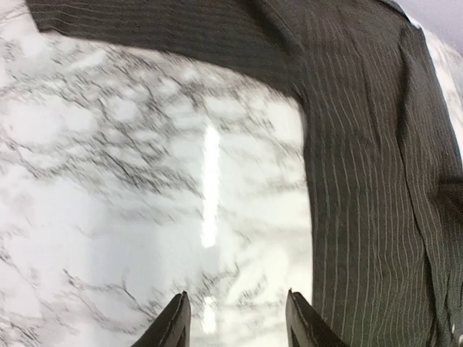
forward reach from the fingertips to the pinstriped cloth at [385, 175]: 164 mm
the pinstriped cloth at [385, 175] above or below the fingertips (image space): above
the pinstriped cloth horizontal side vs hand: right
